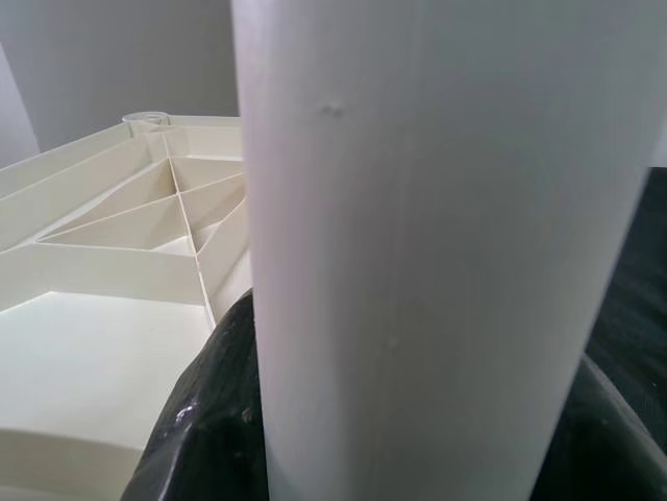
Roughly how much farther back than the spot at pixel (393, 63) is the spot at pixel (246, 319)? In inches, please. A rough figure will do.
=> 1 inch
Need depth of the spot at pixel (418, 166) from the camera. In inches, please. A rough figure will do.
=> 2 inches
Given 3.9 inches, is the spot at pixel (359, 152) nearer the camera than that? Write 1 for yes and 0 for no.
=> 1
